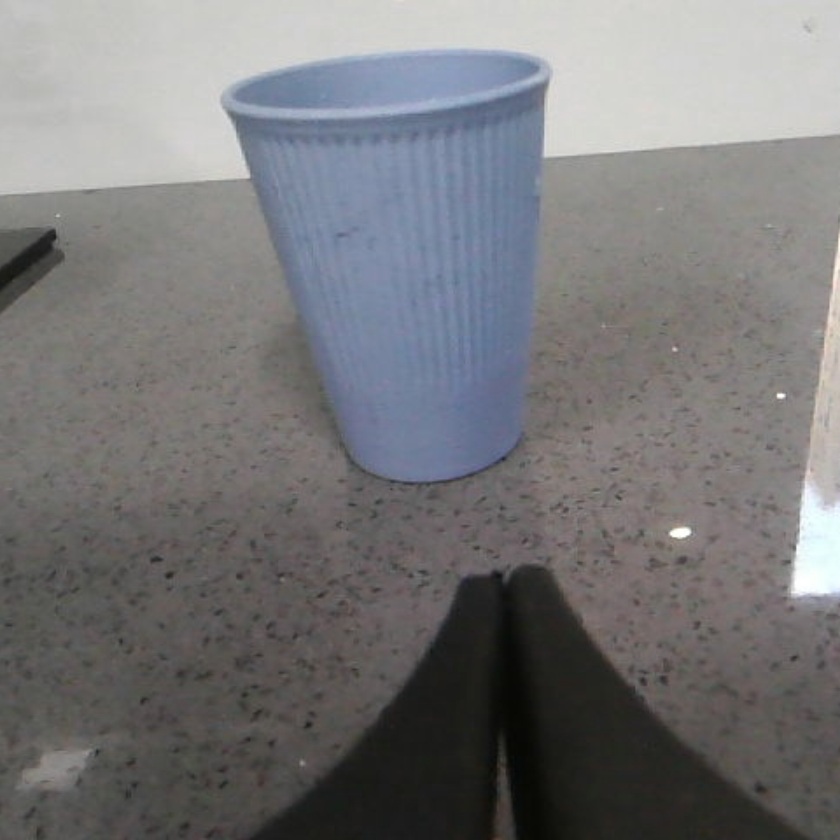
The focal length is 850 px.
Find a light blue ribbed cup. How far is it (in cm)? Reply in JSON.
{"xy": [399, 263], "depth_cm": 20.2}
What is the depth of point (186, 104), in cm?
53.1
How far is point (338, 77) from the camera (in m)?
0.24
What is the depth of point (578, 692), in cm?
8.2
